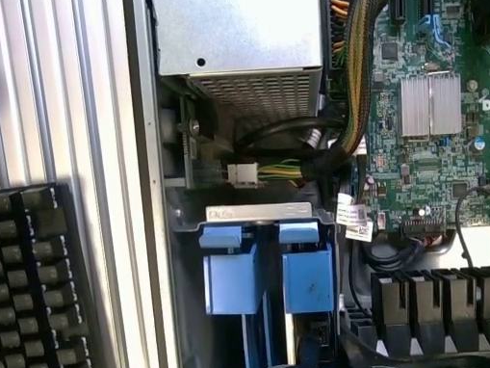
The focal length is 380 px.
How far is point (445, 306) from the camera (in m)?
0.230
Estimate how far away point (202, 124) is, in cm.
18.1
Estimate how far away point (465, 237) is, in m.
0.308
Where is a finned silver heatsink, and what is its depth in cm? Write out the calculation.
Position in the image: (430, 97)
Edge pixels: (429, 74), (431, 135)
Span in the image = sqrt((431 - 429)**2 + (135 - 74)**2) = 61 px
True span ~ 4.5 cm
Depth = focal length * true span / span in the image = 380 * 4.5 / 61 = 28.0 cm
